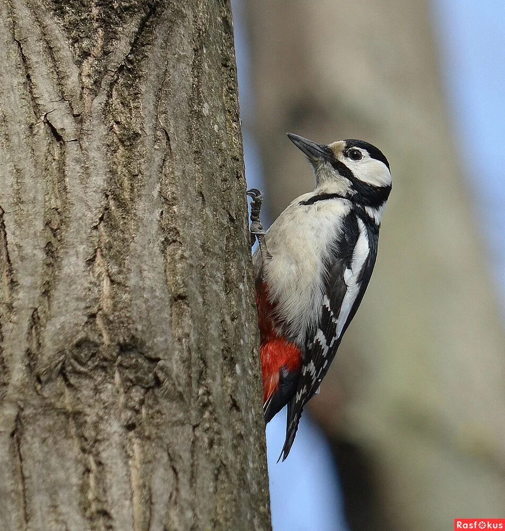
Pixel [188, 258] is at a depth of 366 millimetres.
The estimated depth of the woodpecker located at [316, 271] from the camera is 563 millimetres.
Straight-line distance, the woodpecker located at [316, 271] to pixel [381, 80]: 133 millimetres.
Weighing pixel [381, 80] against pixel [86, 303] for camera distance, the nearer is pixel [86, 303].
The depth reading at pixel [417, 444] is 555 millimetres.
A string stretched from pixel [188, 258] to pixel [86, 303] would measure 40 millimetres.
